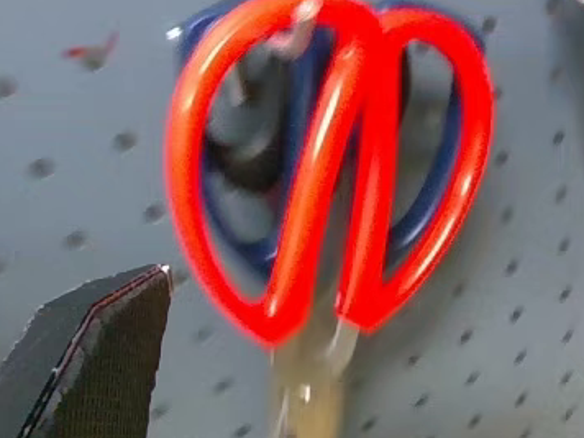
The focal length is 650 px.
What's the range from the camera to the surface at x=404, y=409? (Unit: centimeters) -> Roughly 27.5 cm from the viewpoint.
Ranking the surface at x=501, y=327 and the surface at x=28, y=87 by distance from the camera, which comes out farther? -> I think the surface at x=501, y=327.
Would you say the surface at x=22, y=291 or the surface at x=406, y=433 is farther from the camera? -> The surface at x=406, y=433 is further away.
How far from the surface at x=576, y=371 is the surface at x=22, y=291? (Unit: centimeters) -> I get 24.4 cm.
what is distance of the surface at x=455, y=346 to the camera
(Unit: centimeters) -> I'd say 26.7 cm.
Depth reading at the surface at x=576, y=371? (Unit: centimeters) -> I'd say 29.9 cm.
